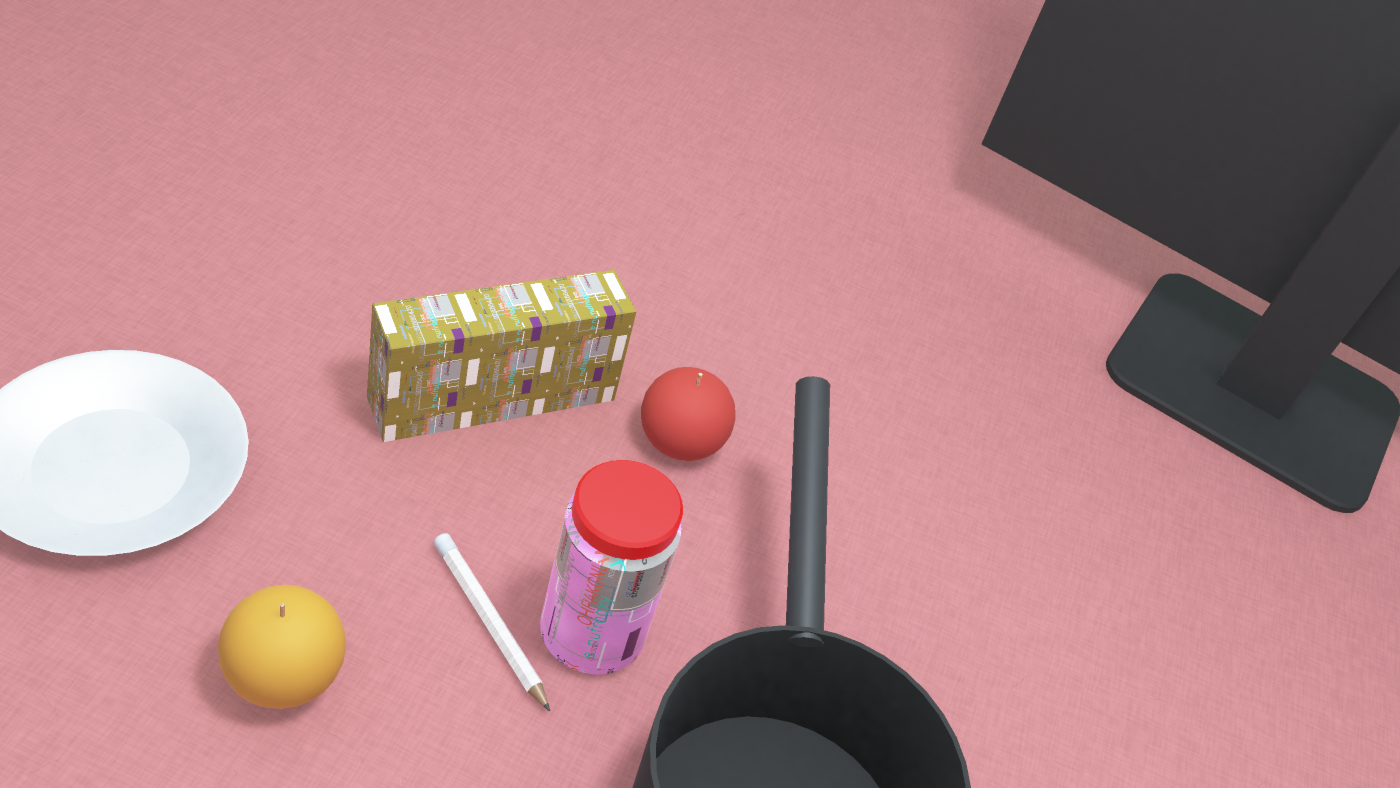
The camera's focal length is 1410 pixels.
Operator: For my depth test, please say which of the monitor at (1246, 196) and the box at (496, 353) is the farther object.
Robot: the monitor
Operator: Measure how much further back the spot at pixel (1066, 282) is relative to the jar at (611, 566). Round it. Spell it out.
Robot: forty-three centimetres
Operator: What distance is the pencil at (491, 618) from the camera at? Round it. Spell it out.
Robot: eighty-four centimetres
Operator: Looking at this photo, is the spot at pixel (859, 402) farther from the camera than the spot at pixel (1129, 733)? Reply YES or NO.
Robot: YES
